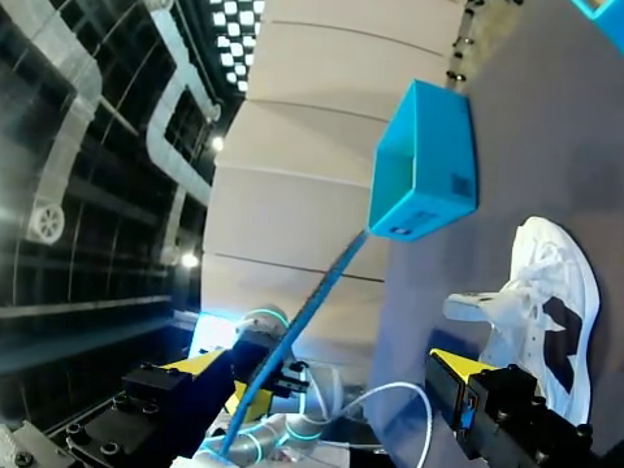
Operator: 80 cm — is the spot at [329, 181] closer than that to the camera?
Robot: no
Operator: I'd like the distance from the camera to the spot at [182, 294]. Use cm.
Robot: 632.6 cm
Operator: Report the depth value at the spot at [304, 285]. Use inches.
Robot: 80.4 in
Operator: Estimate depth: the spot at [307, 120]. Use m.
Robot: 2.218 m
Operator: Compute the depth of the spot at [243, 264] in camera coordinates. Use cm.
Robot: 205.0 cm
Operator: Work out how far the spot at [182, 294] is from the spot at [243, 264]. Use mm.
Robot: 5259 mm
